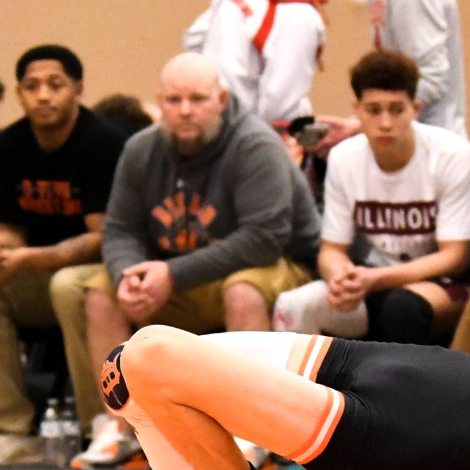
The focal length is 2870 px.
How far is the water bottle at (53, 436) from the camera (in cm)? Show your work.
Opposite edges: (50, 398), (58, 467)
True size ≈ 28.7 cm
Size in the image = sqrt((58 - 50)^2 + (467 - 398)^2) = 69 px
Distance from the camera = focal length * true size / size in the image = 2870 * 28.7 / 69 = 1193.8 cm
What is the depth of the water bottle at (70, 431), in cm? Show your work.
Opposite edges: (67, 396), (72, 459)
True size ≈ 26.5 cm
Size in the image = sqrt((72 - 67)^2 + (459 - 396)^2) = 63 px
Distance from the camera = focal length * true size / size in the image = 2870 * 26.5 / 63 = 1207.2 cm
